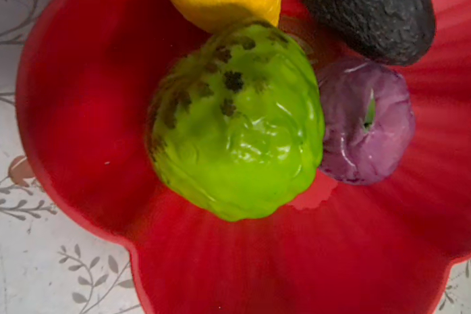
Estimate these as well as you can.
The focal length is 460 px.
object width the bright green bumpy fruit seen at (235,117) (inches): 2.8
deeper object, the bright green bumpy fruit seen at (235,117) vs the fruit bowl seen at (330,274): fruit bowl
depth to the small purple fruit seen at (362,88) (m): 0.202
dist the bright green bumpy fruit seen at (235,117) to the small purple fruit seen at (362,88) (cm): 7.0
